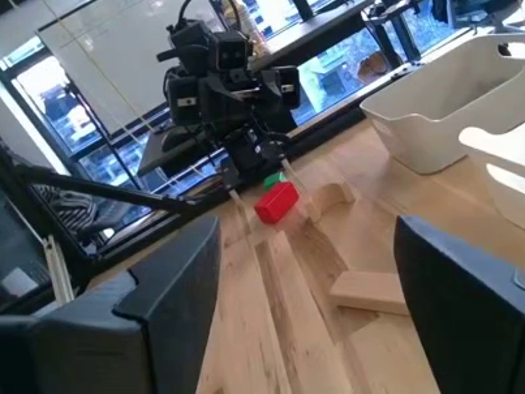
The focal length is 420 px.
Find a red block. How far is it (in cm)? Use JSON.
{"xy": [278, 202], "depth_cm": 59.1}
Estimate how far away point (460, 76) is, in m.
0.589
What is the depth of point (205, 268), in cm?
8.7
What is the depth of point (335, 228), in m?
0.490
